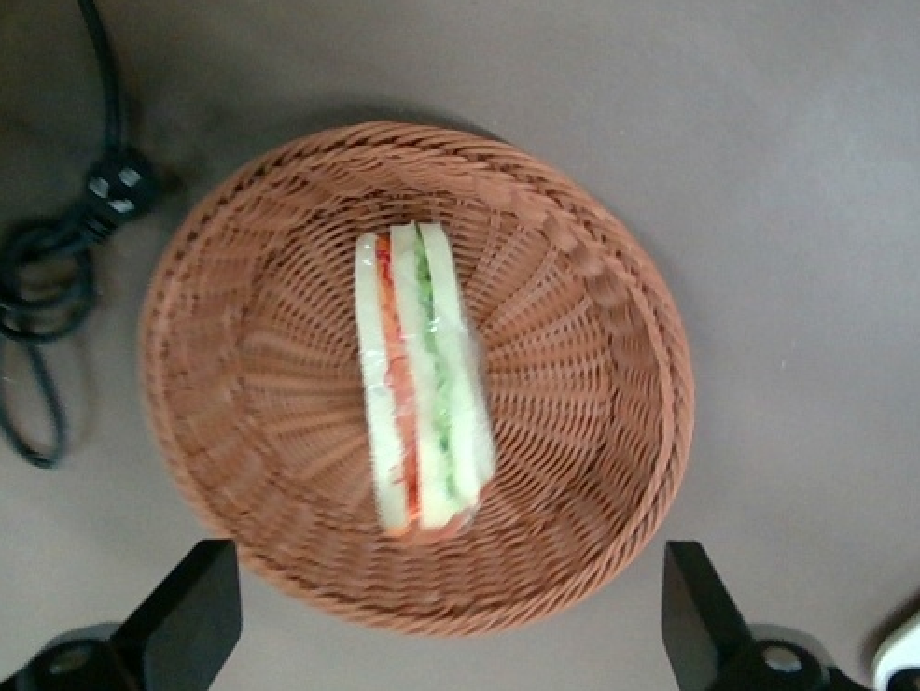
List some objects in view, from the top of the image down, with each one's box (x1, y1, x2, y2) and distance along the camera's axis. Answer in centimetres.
1. brown wicker basket: [142, 123, 694, 635], 42.4 cm
2. wrapped sandwich: [355, 224, 495, 542], 31.6 cm

